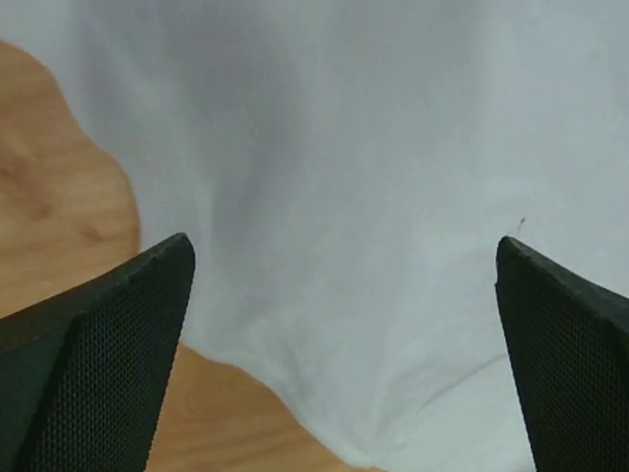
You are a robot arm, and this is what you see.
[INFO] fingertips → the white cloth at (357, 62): 3.8 inches
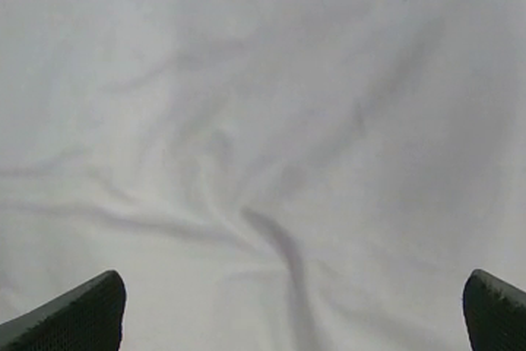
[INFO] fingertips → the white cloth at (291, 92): 5.7 inches
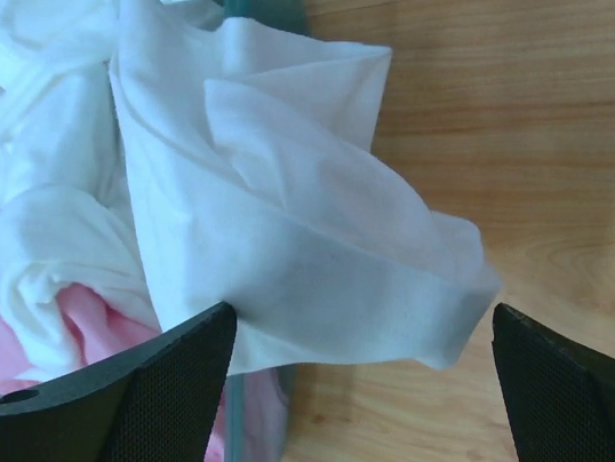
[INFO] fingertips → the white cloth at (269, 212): 1.9 inches
